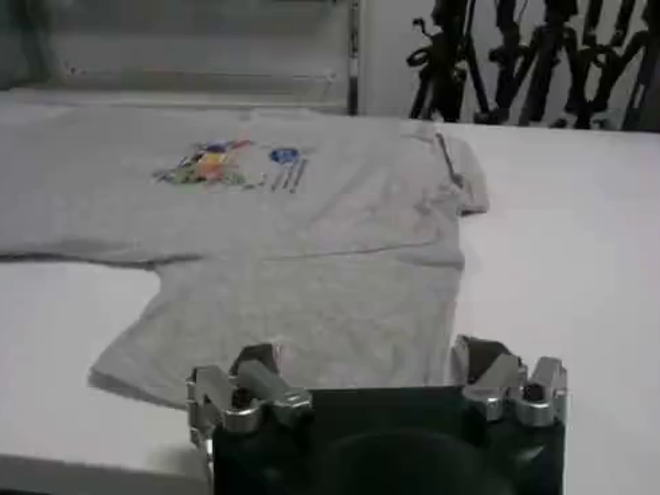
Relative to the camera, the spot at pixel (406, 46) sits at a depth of 1.40 m.
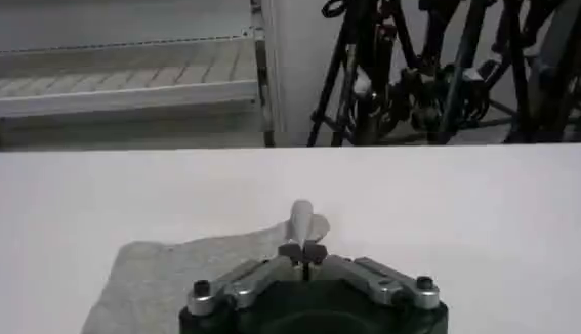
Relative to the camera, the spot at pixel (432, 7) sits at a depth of 0.73 m.
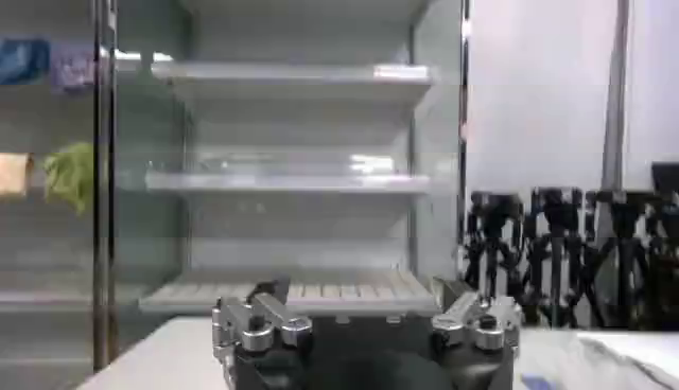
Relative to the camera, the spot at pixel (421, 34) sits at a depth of 1.39 m.
